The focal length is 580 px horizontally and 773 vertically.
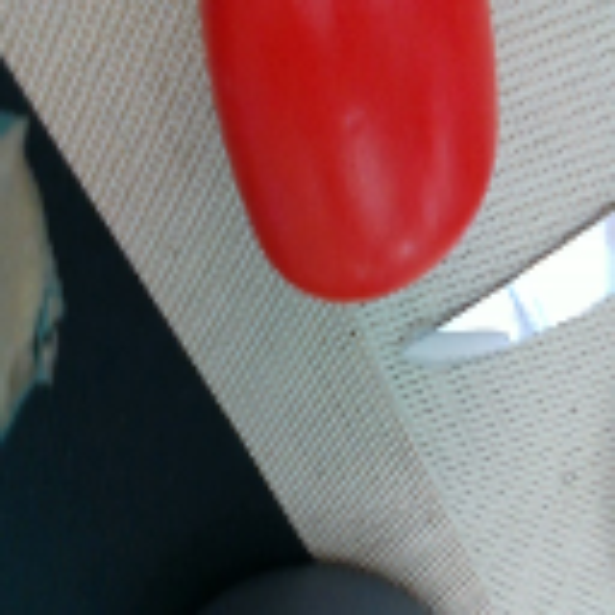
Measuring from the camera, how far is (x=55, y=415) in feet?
0.49

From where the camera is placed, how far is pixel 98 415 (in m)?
0.15

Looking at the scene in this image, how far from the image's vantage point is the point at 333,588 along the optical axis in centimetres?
16.2

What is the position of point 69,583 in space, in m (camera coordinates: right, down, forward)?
(-0.069, 0.059, 0.171)

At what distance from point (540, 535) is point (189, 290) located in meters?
0.12

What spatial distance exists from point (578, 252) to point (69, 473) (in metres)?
0.14

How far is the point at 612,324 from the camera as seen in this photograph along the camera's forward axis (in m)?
0.15

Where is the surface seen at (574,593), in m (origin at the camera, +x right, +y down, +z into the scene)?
(0.082, 0.064, 0.181)

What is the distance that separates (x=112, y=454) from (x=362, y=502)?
6.9 cm

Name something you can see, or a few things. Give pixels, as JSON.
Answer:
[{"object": "tomato", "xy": [348, 132]}]

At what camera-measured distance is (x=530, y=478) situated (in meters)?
0.17

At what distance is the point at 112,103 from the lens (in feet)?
0.42

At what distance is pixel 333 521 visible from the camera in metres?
0.17

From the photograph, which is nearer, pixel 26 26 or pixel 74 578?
pixel 26 26

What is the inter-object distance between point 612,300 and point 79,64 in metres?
0.13

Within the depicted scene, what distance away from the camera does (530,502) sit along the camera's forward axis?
16.9 cm

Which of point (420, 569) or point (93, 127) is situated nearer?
point (93, 127)
